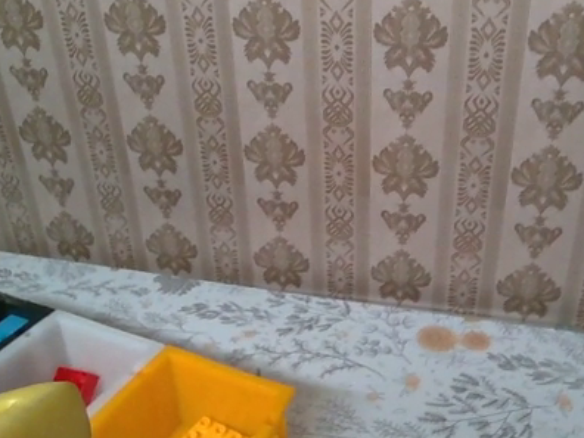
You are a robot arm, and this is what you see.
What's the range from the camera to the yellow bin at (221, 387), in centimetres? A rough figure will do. roughly 47 cm
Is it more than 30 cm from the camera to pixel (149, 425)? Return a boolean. true
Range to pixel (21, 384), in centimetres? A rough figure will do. roughly 52 cm
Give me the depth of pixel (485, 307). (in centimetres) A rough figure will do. roughly 64 cm
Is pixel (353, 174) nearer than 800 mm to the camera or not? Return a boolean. true
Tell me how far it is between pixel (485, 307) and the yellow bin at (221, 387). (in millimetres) roughly 321 mm
